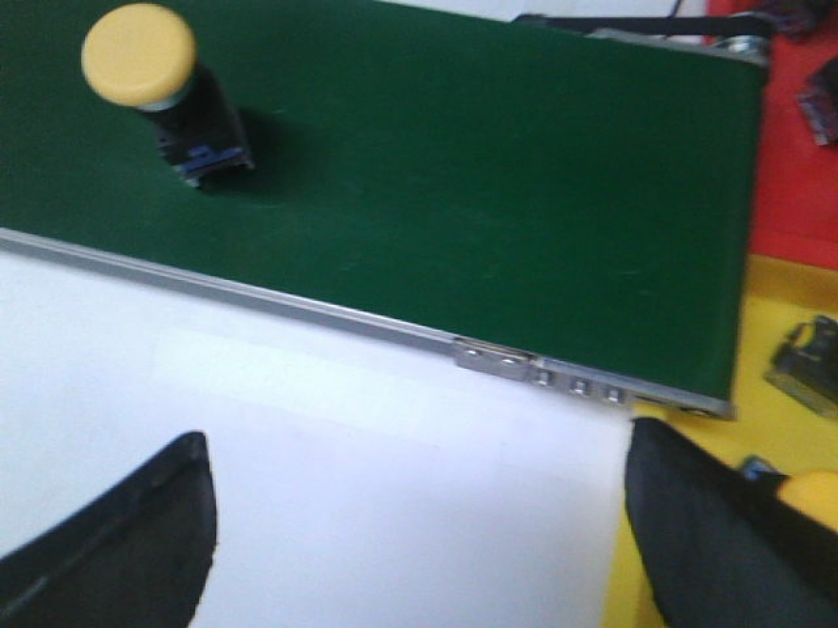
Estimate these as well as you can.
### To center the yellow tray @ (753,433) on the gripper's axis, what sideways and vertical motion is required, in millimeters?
159 right / 101 down

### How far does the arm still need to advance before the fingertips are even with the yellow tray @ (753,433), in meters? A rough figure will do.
0.18

